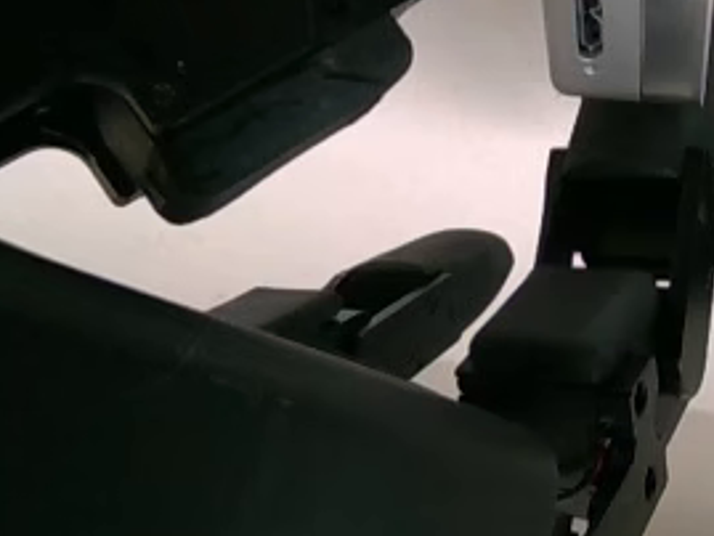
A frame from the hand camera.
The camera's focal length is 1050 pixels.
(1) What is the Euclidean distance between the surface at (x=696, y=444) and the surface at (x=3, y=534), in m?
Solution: They're about 1.149 m apart.
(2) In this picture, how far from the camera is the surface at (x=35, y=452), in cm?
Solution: It's about 6.1 cm away.
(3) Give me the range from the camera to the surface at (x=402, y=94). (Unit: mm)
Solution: The camera is 292 mm from the surface at (x=402, y=94).
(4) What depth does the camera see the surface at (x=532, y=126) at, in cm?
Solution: It's about 29.6 cm away.
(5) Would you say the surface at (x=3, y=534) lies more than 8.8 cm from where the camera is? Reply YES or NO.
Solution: NO.
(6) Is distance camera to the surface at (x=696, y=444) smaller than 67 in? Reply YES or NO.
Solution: YES.
